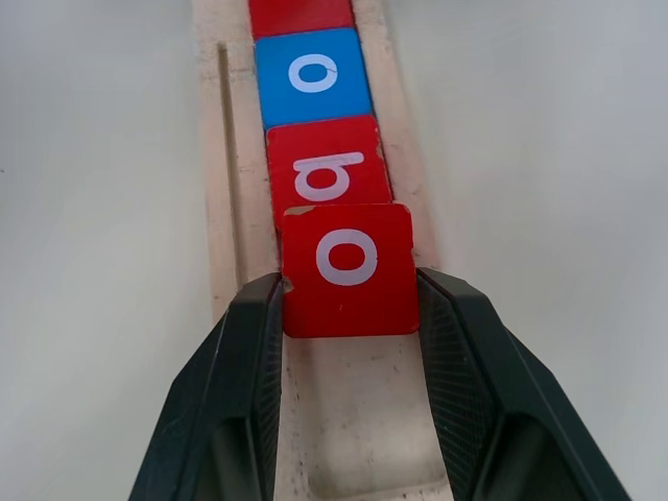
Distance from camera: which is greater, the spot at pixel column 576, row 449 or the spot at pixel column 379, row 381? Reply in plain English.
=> Between the spot at pixel column 576, row 449 and the spot at pixel column 379, row 381, the object deeper in the scene is the spot at pixel column 379, row 381.
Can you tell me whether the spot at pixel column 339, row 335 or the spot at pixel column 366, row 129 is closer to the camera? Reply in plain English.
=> Between the spot at pixel column 366, row 129 and the spot at pixel column 339, row 335, the nearer to the camera turns out to be the spot at pixel column 339, row 335.
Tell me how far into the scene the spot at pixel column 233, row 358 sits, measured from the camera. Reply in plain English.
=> The distance from the camera to the spot at pixel column 233, row 358 is 66 millimetres.
